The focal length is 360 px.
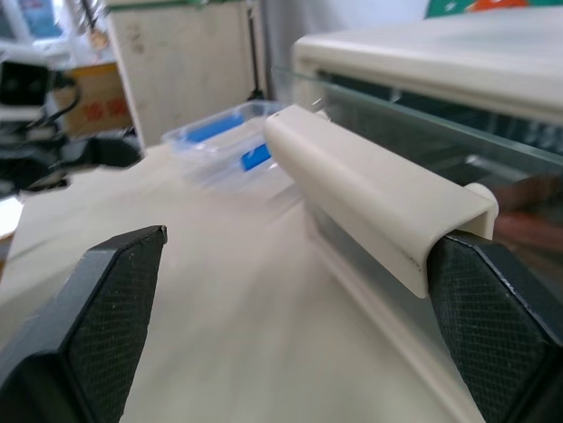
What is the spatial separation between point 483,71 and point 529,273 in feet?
0.271

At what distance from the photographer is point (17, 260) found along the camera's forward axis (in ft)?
1.327

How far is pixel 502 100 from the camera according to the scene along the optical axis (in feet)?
0.393

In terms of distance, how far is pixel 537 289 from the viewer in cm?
6.4

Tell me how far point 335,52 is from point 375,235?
5.18 inches

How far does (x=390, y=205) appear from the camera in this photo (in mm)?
102

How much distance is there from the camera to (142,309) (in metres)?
0.082

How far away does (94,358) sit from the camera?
61 mm

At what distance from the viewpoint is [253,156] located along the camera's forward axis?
1.461 ft

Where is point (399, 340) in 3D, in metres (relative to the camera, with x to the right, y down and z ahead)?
(0.081, 0.089, 0.247)

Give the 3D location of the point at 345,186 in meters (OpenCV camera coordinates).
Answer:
(0.022, -0.009, 0.125)

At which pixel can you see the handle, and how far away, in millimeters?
(371,191), 113 millimeters

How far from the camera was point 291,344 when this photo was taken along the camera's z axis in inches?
10.95

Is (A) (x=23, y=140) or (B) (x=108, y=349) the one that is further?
(A) (x=23, y=140)

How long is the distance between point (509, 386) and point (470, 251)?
0.082ft

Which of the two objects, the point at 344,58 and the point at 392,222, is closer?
the point at 392,222

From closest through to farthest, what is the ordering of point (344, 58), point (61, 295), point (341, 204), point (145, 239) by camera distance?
point (61, 295), point (145, 239), point (341, 204), point (344, 58)

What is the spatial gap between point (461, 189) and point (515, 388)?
0.186 ft
